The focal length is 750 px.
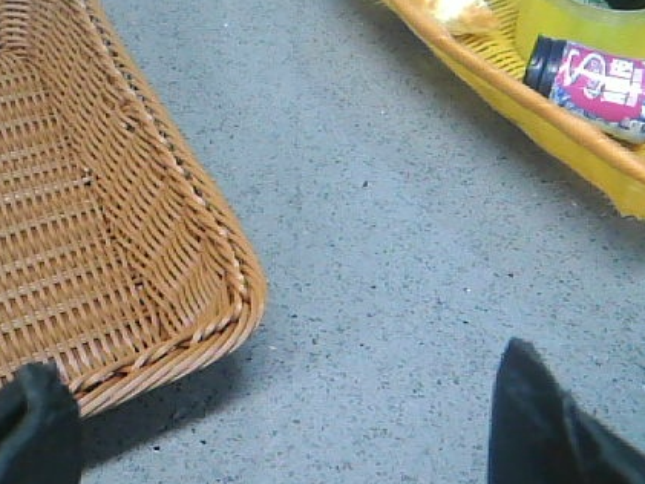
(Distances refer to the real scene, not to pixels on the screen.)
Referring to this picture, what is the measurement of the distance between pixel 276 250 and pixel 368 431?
0.375 feet

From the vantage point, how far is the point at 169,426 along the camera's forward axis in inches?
12.81

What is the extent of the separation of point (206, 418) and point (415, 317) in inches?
4.52

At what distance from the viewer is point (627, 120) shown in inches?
17.07

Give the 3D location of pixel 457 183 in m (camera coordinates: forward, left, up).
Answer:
(0.442, -0.079, 0.034)

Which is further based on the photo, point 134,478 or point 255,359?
point 255,359

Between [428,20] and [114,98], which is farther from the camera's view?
[428,20]

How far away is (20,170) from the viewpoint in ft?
1.348

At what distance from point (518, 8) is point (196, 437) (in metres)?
0.401

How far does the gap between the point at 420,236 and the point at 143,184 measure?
0.151m

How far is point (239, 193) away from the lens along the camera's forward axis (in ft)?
1.403

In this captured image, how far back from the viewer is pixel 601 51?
1.459 ft

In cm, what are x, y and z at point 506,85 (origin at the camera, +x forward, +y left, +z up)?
(41.0, -9.9, 8.4)

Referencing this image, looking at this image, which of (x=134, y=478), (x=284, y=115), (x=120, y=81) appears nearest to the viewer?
(x=134, y=478)

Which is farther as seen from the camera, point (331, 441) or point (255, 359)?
point (255, 359)

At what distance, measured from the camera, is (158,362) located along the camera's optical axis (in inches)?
10.71

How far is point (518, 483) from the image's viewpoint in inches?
3.96

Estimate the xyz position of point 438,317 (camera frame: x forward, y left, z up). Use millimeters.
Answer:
(375, -58, -38)

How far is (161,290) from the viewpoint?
35.1 centimetres

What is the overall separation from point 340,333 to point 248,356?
0.047 meters

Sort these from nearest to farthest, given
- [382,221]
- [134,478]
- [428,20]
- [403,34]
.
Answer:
[134,478]
[382,221]
[428,20]
[403,34]

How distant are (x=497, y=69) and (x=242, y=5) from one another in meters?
0.233

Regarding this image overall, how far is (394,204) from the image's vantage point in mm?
428
